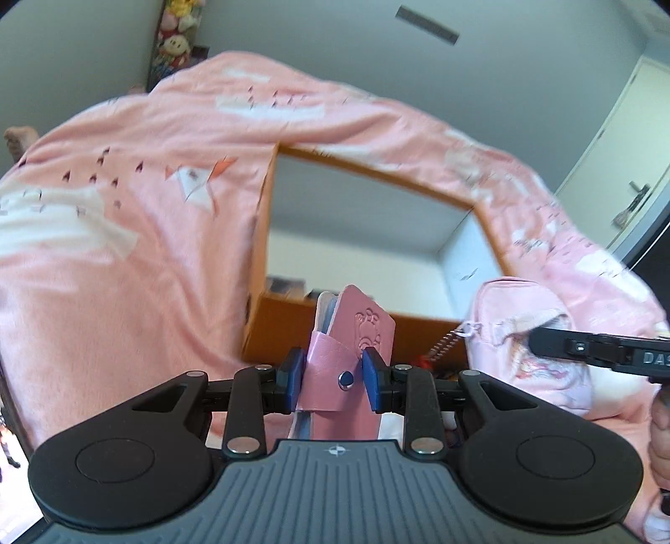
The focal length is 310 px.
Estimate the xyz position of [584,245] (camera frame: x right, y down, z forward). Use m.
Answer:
(0.557, -0.074, 0.534)

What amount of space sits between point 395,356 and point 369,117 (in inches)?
19.76

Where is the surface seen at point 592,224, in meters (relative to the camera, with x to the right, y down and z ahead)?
(1.941, -0.407, 1.745)

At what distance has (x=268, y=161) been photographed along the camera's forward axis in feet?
1.501

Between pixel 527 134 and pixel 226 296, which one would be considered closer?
pixel 226 296

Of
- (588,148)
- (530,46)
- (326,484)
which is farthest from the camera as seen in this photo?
(588,148)

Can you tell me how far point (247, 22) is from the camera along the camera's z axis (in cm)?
140.8

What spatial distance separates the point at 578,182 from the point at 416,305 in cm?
254.9

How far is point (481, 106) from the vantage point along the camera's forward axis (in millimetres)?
1751

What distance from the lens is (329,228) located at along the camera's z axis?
0.437 meters

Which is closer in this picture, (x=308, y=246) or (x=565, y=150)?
(x=308, y=246)

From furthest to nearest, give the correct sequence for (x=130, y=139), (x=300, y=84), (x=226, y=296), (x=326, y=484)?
(x=300, y=84), (x=130, y=139), (x=226, y=296), (x=326, y=484)

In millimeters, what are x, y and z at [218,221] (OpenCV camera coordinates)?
(-142, -68, 355)

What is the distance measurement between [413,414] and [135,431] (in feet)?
0.225

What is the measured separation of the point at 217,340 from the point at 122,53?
185.6cm

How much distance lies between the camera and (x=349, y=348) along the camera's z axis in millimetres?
151

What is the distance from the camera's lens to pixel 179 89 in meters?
0.555

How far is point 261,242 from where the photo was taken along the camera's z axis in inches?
9.65

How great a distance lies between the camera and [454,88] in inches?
66.42

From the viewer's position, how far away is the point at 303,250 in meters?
0.395

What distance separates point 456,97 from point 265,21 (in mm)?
1345

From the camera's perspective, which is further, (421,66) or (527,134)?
(527,134)

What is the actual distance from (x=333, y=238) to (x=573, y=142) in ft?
8.413
